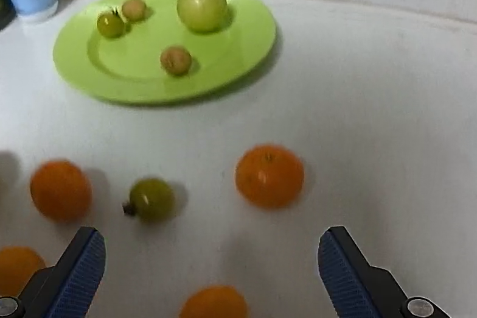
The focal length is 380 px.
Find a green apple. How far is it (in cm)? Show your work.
Position in the image: (201, 7)
Edges: (176, 8), (227, 8)
Span in the image = 227 − 176 = 51 px
Physical span ≈ 5.0 cm
Distance from the camera = focal length × physical span ÷ span in the image = 380 × 5.0 ÷ 51 = 37.3 cm
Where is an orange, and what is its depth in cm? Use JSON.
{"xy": [213, 317], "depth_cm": 16.3}
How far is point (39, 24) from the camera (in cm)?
42.2
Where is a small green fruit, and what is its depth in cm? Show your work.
Position in the image: (150, 199)
Edges: (129, 191), (175, 209)
Span in the image = √((175 − 129)² + (209 − 191)²) = 49 px
Physical span ≈ 3.0 cm
Distance from the camera = focal length × physical span ÷ span in the image = 380 × 3.0 ÷ 49 = 23.3 cm
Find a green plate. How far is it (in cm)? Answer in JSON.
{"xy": [115, 70], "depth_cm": 33.6}
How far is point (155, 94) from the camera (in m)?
0.292
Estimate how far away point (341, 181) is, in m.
0.247
